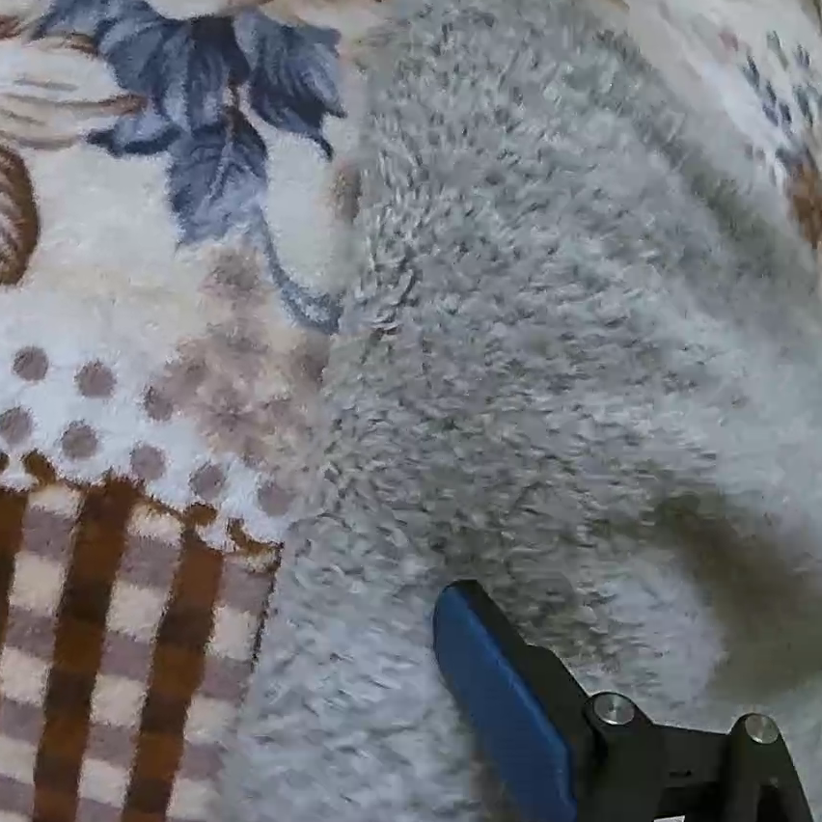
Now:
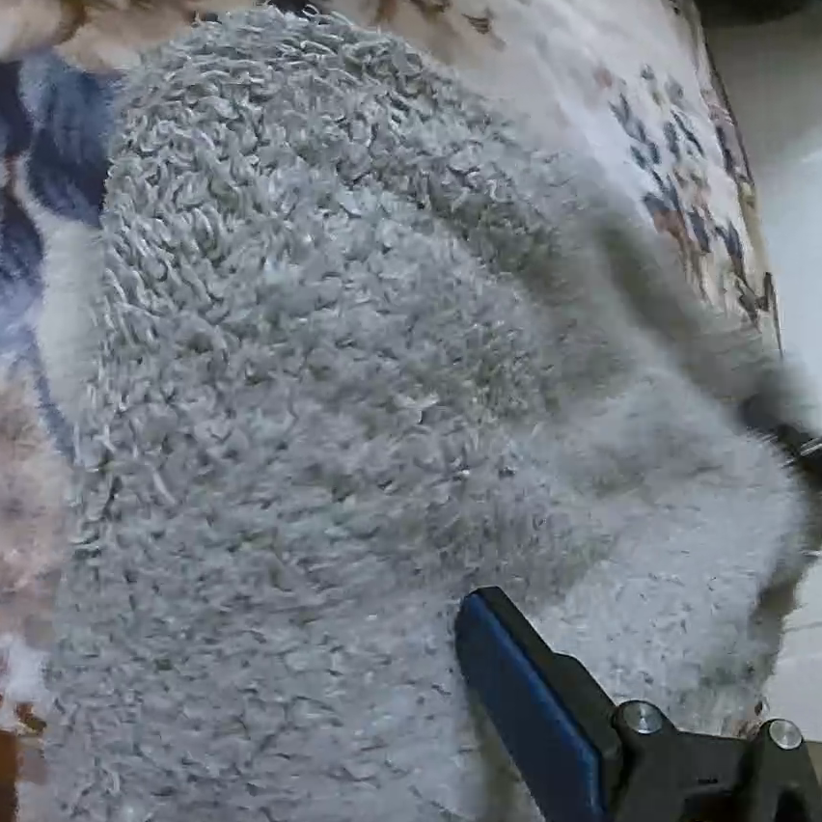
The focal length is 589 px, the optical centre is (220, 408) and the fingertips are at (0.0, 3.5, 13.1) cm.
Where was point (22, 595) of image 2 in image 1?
[245, 420]
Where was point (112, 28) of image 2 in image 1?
out of view
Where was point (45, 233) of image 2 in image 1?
[268, 140]
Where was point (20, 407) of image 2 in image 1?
[253, 265]
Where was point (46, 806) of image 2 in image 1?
[241, 633]
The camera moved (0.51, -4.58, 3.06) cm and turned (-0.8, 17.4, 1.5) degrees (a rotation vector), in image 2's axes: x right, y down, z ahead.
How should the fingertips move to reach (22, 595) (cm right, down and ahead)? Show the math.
In image 1: (245, 420)
Lens distortion: too large to triangulate
Depth ≈ 13.6 cm
Right of the camera ≈ -5.0 cm
Down from the camera ≈ 4.7 cm
Offset = (right, down, depth) - fingertips = (-5.0, 4.7, 13.6) - (0.0, 3.5, 13.1) = (-5.0, 1.2, 0.5) cm
Would closing now pinch that exact spot? maybe
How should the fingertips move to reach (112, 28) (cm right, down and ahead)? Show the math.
In image 1: out of view, so can't triangulate
Depth ≈ 15.8 cm
Right of the camera ≈ -3.5 cm
Down from the camera ≈ -12.2 cm
Offset = (right, down, depth) - fingertips = (-3.5, -12.2, 15.8) - (0.0, 3.5, 13.1) = (-3.5, -15.7, 2.7) cm
Would closing now pinch that exact spot? no
